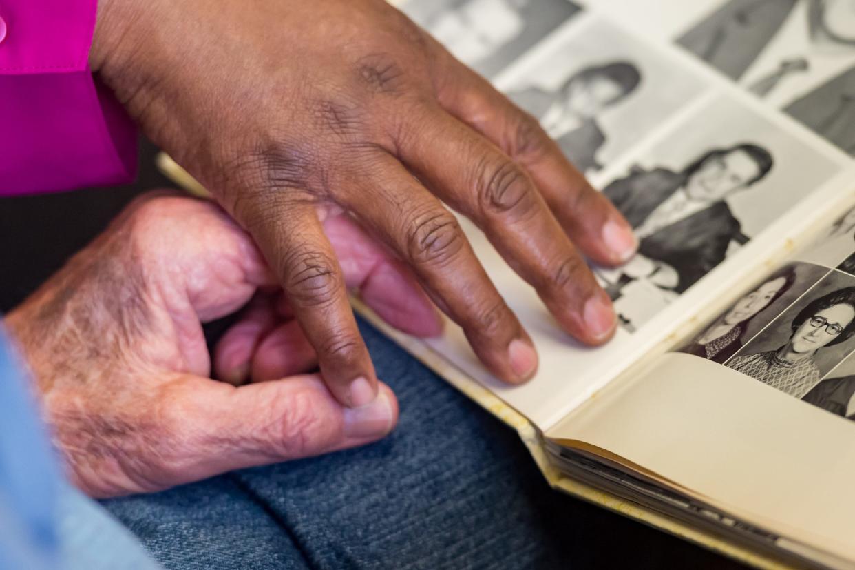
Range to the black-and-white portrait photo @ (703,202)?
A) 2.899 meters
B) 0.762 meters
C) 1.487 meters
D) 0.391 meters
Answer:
D) 0.391 meters
